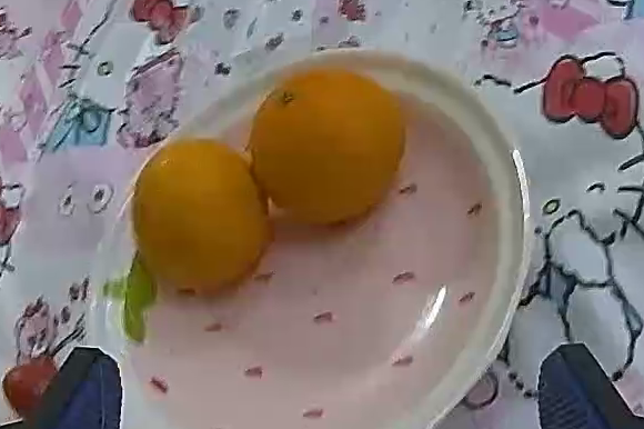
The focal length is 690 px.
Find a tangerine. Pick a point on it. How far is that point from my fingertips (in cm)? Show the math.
Where the fingertips would meet: at (334, 368), depth ≈ 12.9 cm
Tangerine: at (329, 138), depth ≈ 26.3 cm
Forward = object depth - fingertip depth = 26.3 - 12.9 = 13.4 cm
Right of the fingertips ≈ -0.1 cm
Down from the fingertips ≈ -5.2 cm
Total distance = sqrt(forward^2 + right^2 + down^2) = sqrt(13.4^2 + (-0.1)^2 + (-5.2)^2) = 14.4 cm
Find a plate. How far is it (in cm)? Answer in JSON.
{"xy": [285, 383], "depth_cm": 26.5}
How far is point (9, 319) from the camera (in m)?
0.334
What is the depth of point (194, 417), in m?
0.261
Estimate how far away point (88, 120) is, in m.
0.377
